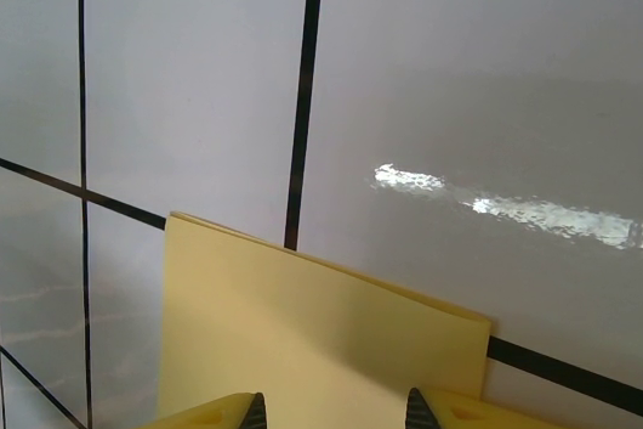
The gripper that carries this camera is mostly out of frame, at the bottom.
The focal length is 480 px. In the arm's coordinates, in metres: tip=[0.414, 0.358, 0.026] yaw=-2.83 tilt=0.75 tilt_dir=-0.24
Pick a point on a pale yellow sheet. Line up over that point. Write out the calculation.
Pale yellow sheet: at (334, 342)
Where the gripper would land: (368, 397)
Offset right in the image ≈ -0.008 m
Offset up in the image ≈ 0.010 m
Image right, in the arm's axes = (cos(yaw), sin(yaw)) = (cos(-2.83), sin(-2.83)) = (-0.952, -0.307)
Image up, in the arm's axes = (-sin(yaw), cos(yaw)) = (0.307, -0.952)
Move = offset right × image right + offset up × image up = -0.008 × (-0.952, -0.307) + 0.010 × (0.307, -0.952) = (0.011, -0.007) m
Goal = tip + move = (0.414, 0.358) + (0.011, -0.007) = (0.425, 0.351) m
Distance to move = √(0.011² + (-0.007)²) = 0.013 m
Already lined up (within 0.02 m)? 0.013 < 0.02, so yes
